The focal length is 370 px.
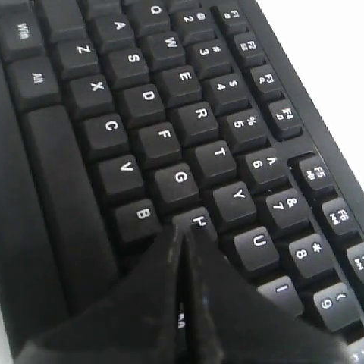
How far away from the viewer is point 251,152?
15.4 centimetres

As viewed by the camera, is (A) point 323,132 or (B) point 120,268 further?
(A) point 323,132

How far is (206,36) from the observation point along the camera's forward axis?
0.564 ft

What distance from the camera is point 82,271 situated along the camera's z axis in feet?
0.419

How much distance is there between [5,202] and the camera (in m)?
0.134

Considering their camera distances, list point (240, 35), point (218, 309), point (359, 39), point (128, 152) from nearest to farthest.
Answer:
point (218, 309) → point (128, 152) → point (240, 35) → point (359, 39)

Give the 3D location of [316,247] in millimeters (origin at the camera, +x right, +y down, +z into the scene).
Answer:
(51, 25, 143)

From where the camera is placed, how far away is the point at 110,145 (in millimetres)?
144

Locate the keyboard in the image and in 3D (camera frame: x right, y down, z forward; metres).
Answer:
[156, 114], at (-0.010, -0.028, 0.152)

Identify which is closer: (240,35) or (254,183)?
(254,183)

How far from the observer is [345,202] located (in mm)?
152

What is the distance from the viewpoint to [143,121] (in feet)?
0.496

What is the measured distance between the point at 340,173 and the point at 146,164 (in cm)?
8.2

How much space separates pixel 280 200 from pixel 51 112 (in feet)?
0.314

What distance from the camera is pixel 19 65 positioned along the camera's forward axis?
150 millimetres

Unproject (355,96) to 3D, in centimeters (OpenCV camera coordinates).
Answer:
(9.4, -4.6, 20.3)

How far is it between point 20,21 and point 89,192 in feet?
0.271

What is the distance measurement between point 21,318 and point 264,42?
0.503ft
